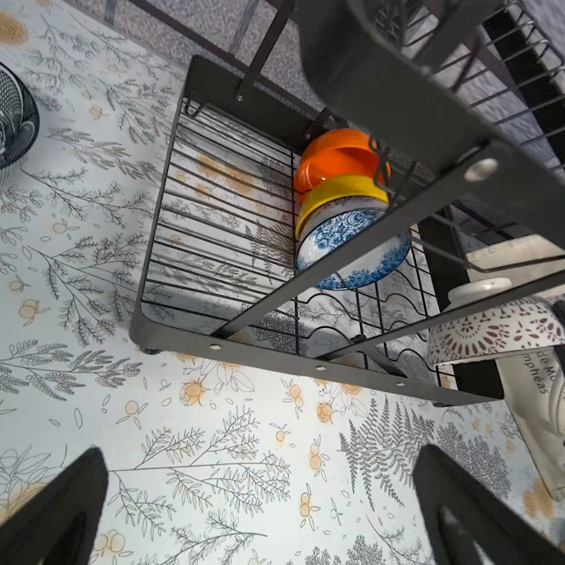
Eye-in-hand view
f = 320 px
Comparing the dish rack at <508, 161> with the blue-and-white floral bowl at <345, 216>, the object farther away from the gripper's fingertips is the blue-and-white floral bowl.
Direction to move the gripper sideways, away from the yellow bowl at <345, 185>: left.
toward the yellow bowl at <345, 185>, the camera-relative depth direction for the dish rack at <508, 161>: farther
